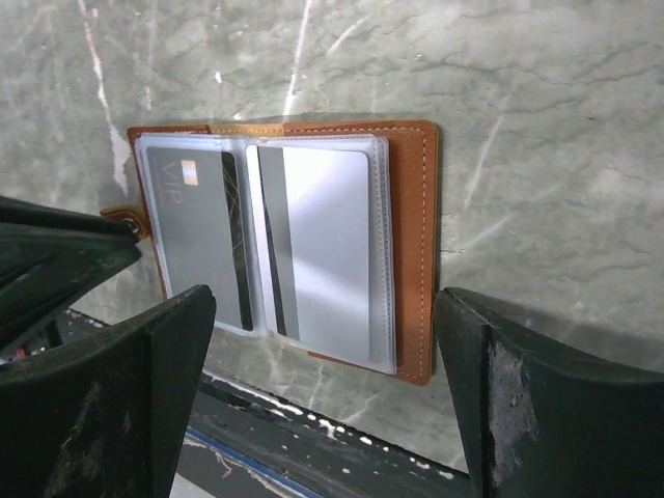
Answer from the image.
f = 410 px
[request] Not the pixel distance, the real one: how far is the surface at (606, 303) from the surface at (625, 464)?
[reply] 82 millimeters
[request] How far away does the surface at (246, 25) sit from the point where this was shot?
[reply] 154 millimeters
[request] Range to the surface at (254, 387)?
[reply] 232 millimeters
[request] Q: distance between the surface at (195, 282) and the surface at (246, 25)?
[reply] 122 millimeters
[request] Distance of the surface at (195, 282) from the lens?
[reply] 207 millimeters
[request] Depth reading at the surface at (495, 131)?
[reply] 124 millimeters
[request] What is the depth separation between the surface at (625, 464) and the surface at (520, 153), the farther of the two?
[reply] 67 millimeters
[request] Please report the distance between the lens and the surface at (606, 303).
[reply] 125 millimeters
